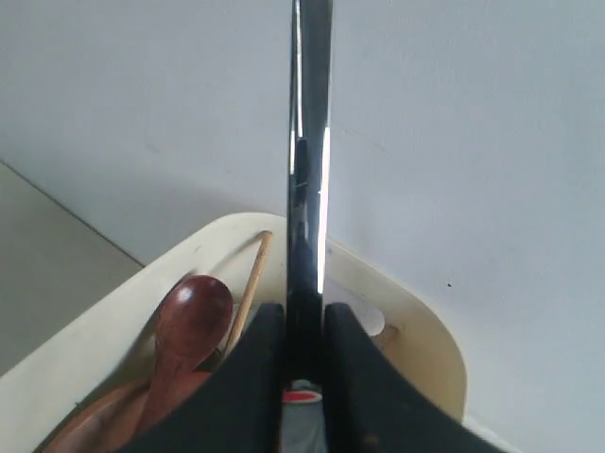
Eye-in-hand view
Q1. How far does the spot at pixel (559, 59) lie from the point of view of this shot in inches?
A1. About 8.4 in

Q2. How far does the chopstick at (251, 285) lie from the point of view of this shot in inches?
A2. About 11.9 in

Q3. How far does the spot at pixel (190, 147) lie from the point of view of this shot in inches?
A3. About 13.6 in

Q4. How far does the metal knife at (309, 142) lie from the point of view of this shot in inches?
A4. About 3.8 in

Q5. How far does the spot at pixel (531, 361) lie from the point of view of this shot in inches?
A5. About 11.1 in

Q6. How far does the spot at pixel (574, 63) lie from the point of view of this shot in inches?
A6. About 8.3 in

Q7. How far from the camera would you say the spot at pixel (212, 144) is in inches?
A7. About 13.1 in

